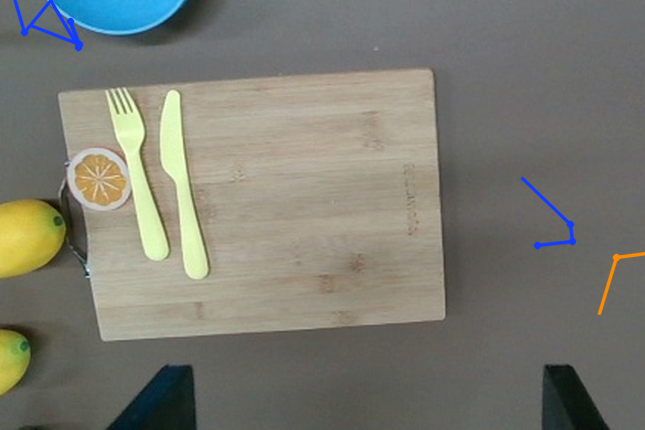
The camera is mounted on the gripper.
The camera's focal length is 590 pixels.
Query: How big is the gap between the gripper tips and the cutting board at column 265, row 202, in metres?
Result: The fingertips are 0.392 m from the cutting board at column 265, row 202.
